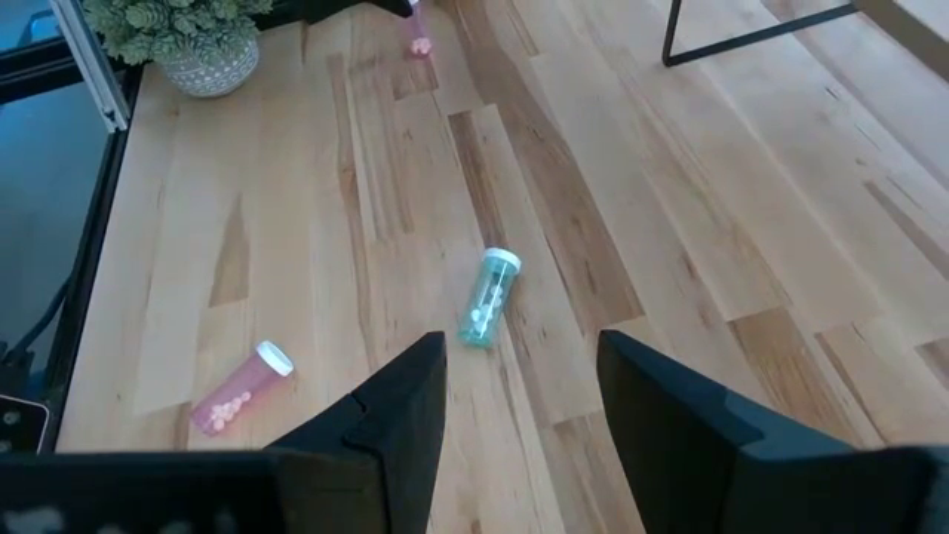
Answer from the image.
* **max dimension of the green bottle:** 67 mm
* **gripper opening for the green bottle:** 24 mm
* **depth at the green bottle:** 319 mm
